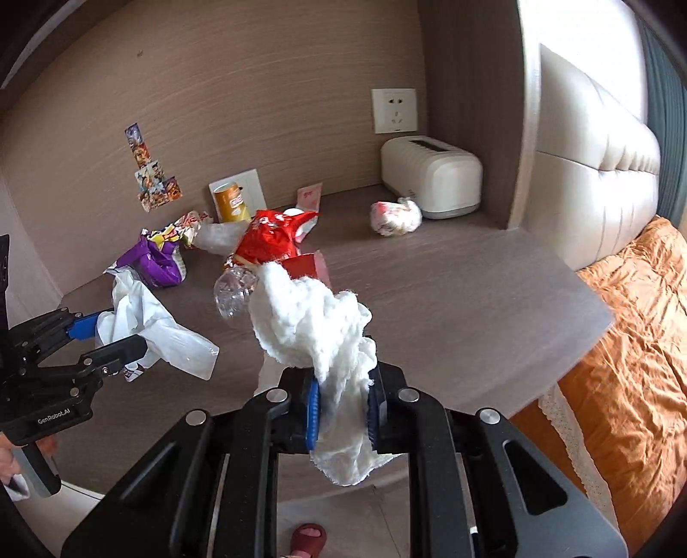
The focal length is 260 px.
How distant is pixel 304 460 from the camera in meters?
0.154

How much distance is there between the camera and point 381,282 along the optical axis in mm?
277

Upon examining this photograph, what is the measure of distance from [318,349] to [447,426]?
0.054m

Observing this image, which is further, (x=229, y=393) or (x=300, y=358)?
(x=229, y=393)

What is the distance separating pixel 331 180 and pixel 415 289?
27.8 centimetres

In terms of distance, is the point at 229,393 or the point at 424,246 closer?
the point at 229,393

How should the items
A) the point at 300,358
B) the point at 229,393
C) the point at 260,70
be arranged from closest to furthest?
the point at 300,358
the point at 229,393
the point at 260,70

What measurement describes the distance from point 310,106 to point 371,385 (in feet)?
1.360

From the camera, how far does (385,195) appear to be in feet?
1.417

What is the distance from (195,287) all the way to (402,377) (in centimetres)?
31.2

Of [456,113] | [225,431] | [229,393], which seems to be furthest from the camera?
[456,113]

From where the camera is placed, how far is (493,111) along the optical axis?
0.257 meters

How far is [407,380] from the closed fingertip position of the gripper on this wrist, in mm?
90

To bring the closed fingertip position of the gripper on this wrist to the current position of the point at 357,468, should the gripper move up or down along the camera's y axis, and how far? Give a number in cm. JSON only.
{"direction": "down", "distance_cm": 3.5}

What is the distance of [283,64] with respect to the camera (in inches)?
11.48

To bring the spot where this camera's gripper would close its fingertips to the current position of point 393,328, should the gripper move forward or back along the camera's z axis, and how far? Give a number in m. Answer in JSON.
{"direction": "forward", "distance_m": 0.103}

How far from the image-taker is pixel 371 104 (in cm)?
37.1

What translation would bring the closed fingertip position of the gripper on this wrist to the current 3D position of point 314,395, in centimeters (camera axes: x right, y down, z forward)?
(-1.1, 0.2, -4.6)

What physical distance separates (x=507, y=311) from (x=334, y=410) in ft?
0.708

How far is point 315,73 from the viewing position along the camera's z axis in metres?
0.315

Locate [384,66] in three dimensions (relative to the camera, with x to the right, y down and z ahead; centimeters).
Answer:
(7.1, -36.0, 32.8)

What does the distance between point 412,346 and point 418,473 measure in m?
0.173

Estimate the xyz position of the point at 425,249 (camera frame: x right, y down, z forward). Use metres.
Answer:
(0.102, -0.040, 0.311)

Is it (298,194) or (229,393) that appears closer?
(229,393)

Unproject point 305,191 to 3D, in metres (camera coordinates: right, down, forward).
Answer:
(-0.062, -0.153, 0.423)

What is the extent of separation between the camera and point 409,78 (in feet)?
1.146

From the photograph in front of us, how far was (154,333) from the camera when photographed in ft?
0.447
